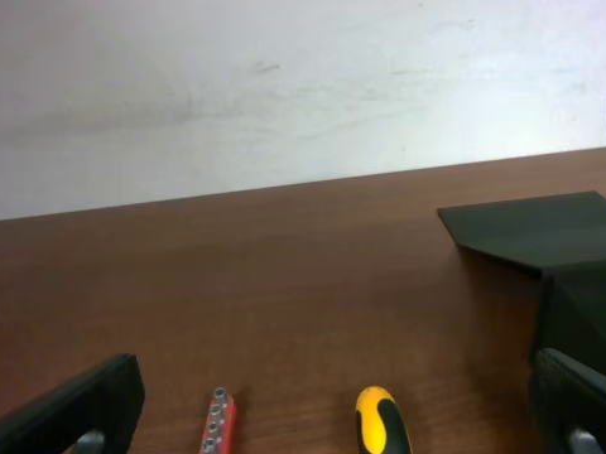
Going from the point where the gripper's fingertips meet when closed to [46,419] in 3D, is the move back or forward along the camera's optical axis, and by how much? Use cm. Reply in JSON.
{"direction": "back", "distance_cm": 2.6}

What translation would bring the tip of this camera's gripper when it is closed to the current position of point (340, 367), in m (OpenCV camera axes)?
(0.022, 0.075, 0.221)

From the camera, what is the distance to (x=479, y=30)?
53.5cm

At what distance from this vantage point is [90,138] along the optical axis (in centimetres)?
61.0

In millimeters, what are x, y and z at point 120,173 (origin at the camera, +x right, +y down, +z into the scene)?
(-271, -80, 637)

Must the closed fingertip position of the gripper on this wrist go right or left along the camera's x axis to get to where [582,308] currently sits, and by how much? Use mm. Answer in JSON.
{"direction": "right", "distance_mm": 160}

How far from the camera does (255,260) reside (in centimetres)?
47.0

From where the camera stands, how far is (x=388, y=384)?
0.295 m

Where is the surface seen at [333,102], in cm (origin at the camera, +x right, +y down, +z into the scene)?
(4.5, -17.8, 58.4)

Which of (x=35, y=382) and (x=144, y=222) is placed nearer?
(x=35, y=382)

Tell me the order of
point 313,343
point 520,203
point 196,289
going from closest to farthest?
point 313,343
point 196,289
point 520,203

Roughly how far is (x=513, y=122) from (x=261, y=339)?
1.641 feet

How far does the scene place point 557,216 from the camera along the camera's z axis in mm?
457

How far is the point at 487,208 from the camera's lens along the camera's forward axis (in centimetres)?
49.5

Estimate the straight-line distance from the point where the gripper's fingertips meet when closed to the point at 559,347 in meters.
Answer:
0.230

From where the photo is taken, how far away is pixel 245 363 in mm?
335

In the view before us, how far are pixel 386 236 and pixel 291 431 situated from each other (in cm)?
26.0

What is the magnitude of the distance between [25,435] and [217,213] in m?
0.531

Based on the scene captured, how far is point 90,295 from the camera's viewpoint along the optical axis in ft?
1.486

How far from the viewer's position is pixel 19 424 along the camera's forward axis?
2.59 inches

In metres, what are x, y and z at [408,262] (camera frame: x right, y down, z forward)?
(0.111, 0.038, 0.423)

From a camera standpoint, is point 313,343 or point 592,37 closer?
point 313,343

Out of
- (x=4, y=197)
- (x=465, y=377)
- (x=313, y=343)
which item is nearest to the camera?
(x=465, y=377)

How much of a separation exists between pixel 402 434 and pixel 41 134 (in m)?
0.621

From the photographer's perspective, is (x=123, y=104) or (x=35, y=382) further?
(x=123, y=104)

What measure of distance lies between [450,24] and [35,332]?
596mm

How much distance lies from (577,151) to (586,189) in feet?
0.476
